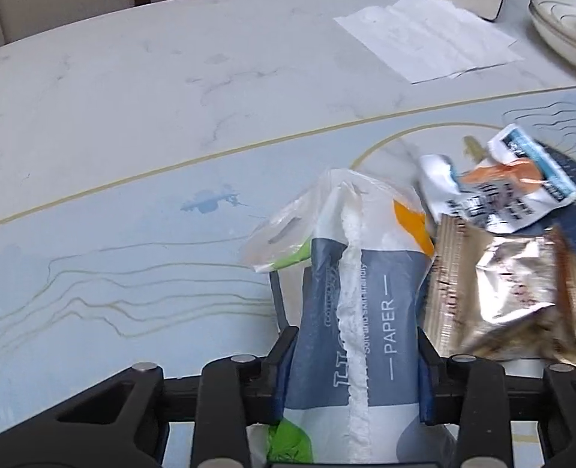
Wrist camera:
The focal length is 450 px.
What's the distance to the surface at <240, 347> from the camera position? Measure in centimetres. Roughly 21.7 cm from the viewpoint.
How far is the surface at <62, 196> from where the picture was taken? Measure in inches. About 11.1 in from the camera.
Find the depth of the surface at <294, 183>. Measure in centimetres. 28.9 cm from the camera.
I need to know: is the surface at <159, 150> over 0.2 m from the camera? yes
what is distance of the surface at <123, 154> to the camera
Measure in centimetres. Estimated at 30.8 cm.
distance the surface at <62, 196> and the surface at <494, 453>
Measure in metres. It's about 0.297 m.
